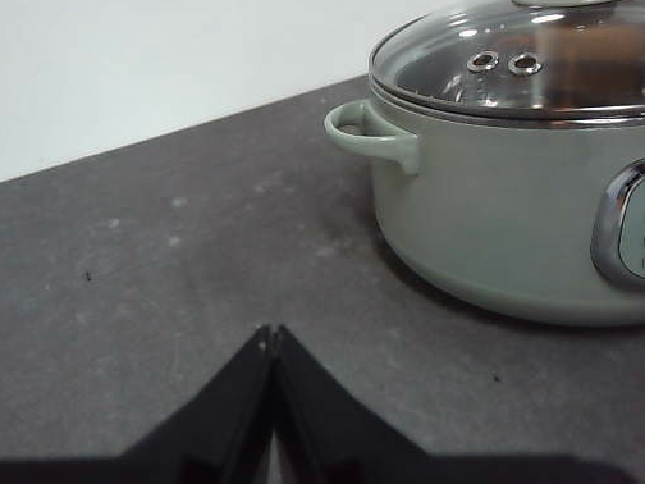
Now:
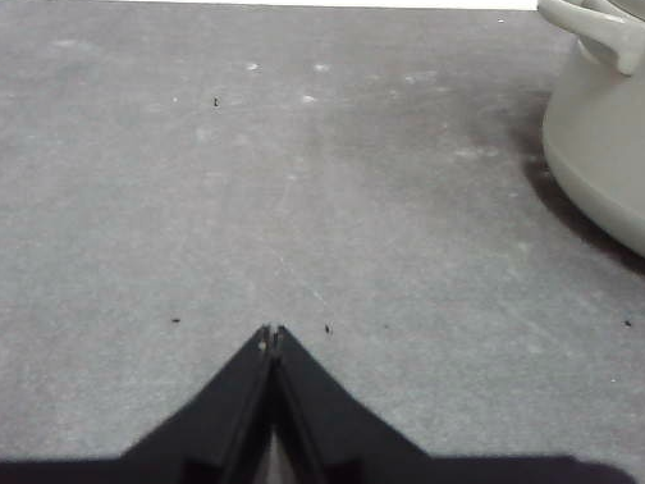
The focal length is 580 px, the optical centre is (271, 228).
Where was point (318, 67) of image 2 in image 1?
[176, 202]
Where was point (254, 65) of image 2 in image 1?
[115, 222]
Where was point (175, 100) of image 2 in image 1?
[49, 287]
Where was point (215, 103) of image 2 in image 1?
[88, 277]
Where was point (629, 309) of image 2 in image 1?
[494, 363]
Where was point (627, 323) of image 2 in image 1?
[496, 378]
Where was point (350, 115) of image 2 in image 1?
[216, 246]
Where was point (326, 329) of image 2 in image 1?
out of view
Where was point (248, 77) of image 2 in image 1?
[113, 236]
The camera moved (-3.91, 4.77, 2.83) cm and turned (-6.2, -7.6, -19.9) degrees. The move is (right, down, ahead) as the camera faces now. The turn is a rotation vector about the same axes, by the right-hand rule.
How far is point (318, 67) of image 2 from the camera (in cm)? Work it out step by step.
Same point in image 1: (176, 202)
Lens distortion: small
With the camera's turn undone = (176, 202) rotated by (6.2, 7.6, 19.9) degrees = (277, 123)
Parallax in y = 123 - 67 = 56 px
Pixels from centre = 123 - 228 = -105 px
Depth = (focal length × move down - pixels from centre × move ahead) / parallax = (580 × 4.77 - (-105) × 2.83) / 56 = (2766.6 - (-297.15)) / 56 = 3063.75 / 56 = 54.7 cm
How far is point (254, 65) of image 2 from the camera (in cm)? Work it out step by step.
Same point in image 1: (115, 222)
Lens distortion: small
With the camera's turn undone = (115, 222) rotated by (6.2, 7.6, 19.9) degrees = (214, 122)
Parallax in y = 122 - 65 = 57 px
Pixels from centre = 122 - 228 = -106 px
Depth = (focal length × move down - pixels from centre × move ahead) / parallax = (580 × 4.77 - (-106) × 2.83) / 57 = (2766.6 - (-299.98)) / 57 = 3066.58 / 57 = 53.8 cm
